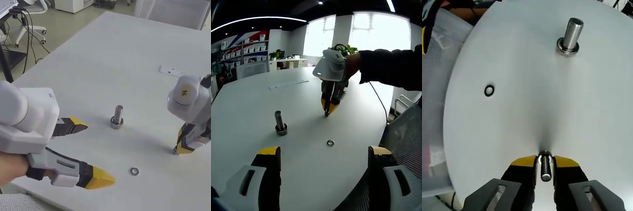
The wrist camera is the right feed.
Need depth of point 622,66 from the camera. Answer in cm. Round it.
Answer: roughly 13 cm
Need depth of point 560,117 from the camera. Answer in cm. Round it.
Answer: roughly 13 cm
Need depth of point 490,66 from the camera. Answer in cm. Round it.
Answer: roughly 16 cm
Need depth of point 548,28 from the camera. Answer in cm. Round it.
Answer: roughly 16 cm
